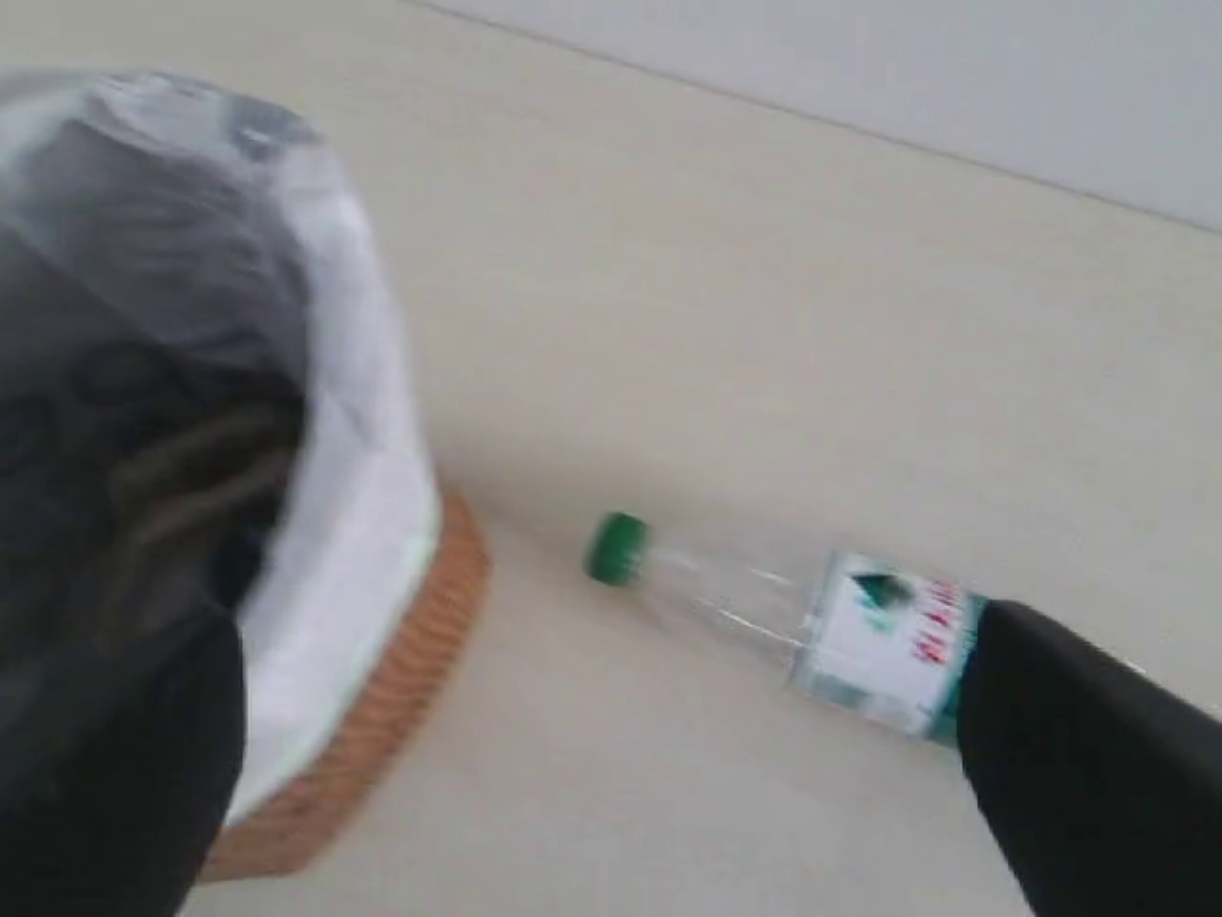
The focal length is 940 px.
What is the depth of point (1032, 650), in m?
0.097
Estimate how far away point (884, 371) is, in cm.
47.4
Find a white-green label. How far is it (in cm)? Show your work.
Pixel: (892, 631)
Endpoints: (865, 715), (908, 574)
Size in the image = sqrt((908 - 865)**2 + (715 - 574)**2) = 147 px
Real size ~ 6.1 cm
Distance from the camera = focal length * real size / size in the image = 940 * 6.1 / 147 = 39.0 cm
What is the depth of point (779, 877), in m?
0.395
